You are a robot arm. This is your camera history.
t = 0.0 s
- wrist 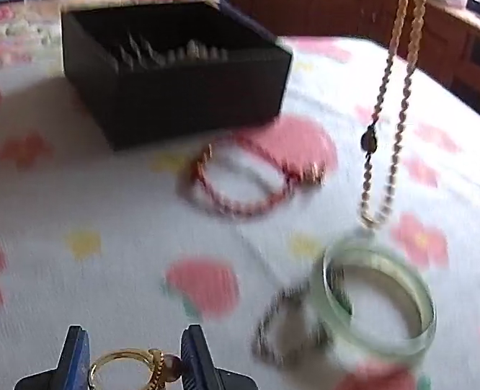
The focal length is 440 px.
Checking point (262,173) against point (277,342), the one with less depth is point (277,342).
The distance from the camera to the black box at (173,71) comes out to twenty-five centimetres.
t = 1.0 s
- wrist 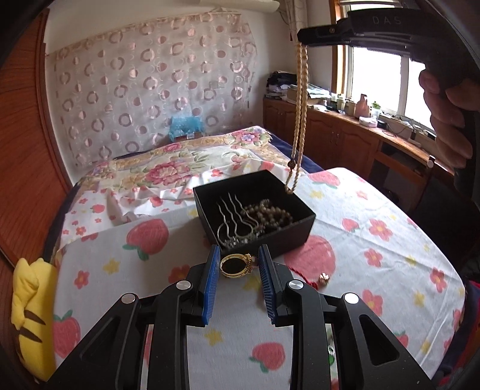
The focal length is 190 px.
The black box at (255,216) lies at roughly twenty-seven centimetres from the camera.
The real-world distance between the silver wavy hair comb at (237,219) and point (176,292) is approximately twenty-one centimetres.
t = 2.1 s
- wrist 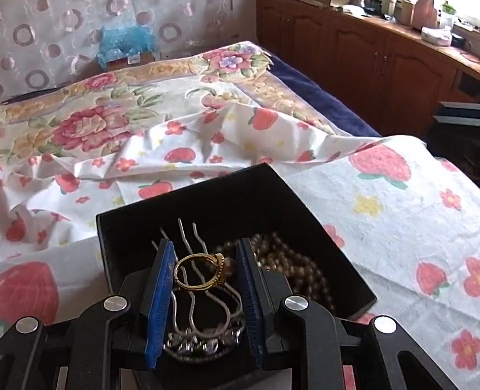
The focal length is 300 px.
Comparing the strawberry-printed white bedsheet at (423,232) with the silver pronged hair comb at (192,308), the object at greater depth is the strawberry-printed white bedsheet.
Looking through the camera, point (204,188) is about twenty centimetres away.
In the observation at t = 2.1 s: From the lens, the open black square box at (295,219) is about twenty centimetres away.
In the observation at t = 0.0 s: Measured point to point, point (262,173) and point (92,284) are thirteen centimetres apart.
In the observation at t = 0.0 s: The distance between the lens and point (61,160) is twenty-five centimetres.
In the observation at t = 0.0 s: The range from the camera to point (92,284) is nineteen centimetres.
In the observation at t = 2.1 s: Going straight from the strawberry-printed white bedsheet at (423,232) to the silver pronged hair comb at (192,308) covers twenty-two centimetres.
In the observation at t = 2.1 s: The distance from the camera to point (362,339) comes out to seven centimetres.
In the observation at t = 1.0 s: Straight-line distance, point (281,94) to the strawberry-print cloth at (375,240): two hundred three centimetres.
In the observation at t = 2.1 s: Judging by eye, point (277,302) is eight centimetres from the camera.
